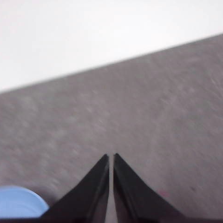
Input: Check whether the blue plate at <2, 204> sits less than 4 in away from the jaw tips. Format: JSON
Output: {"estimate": false}
